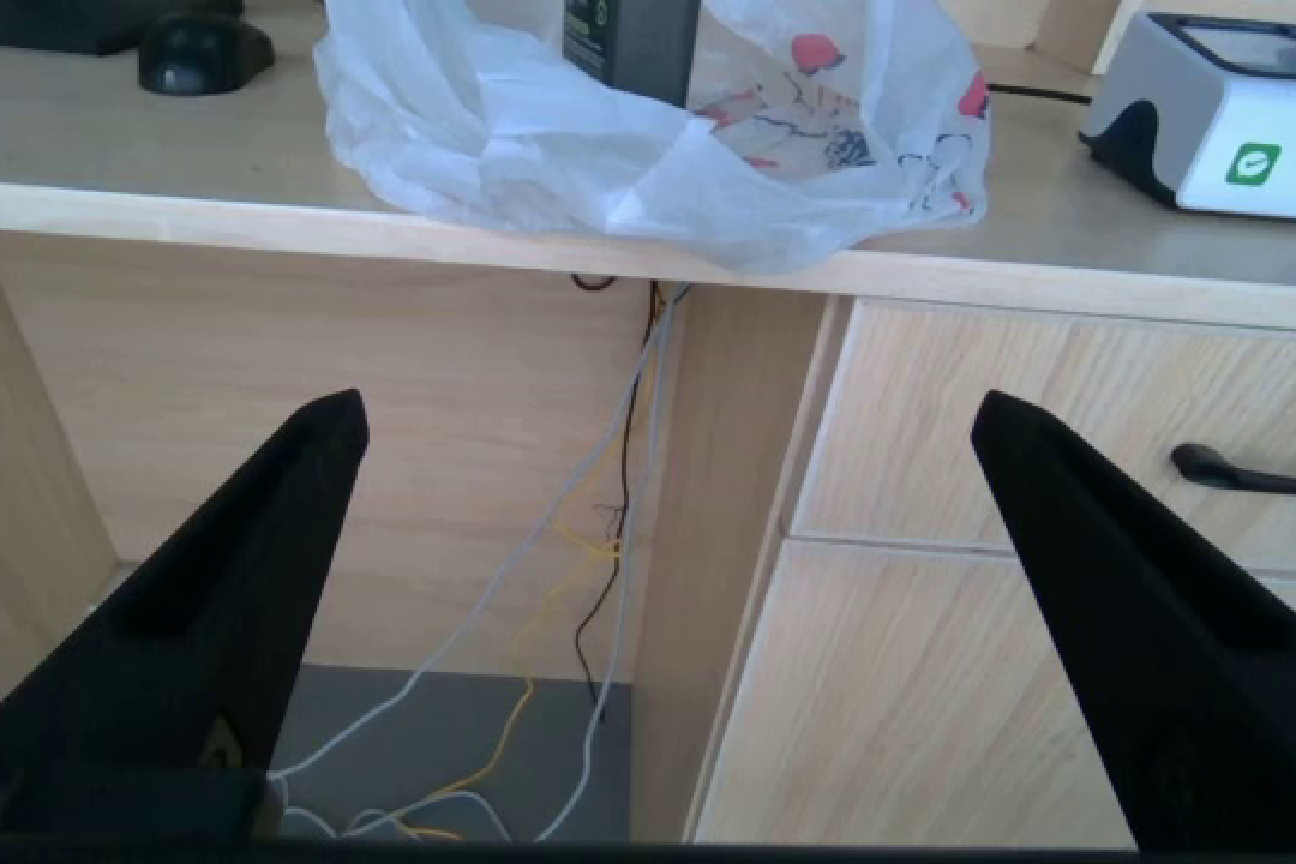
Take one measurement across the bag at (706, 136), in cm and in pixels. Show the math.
Physical size ≈ 28.7 cm
Edges: (330, 136), (990, 136)
Size in the image = 990 − 330 = 660 px
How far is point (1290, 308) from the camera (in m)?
0.305
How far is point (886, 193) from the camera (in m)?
0.236
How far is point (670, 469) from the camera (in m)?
0.842
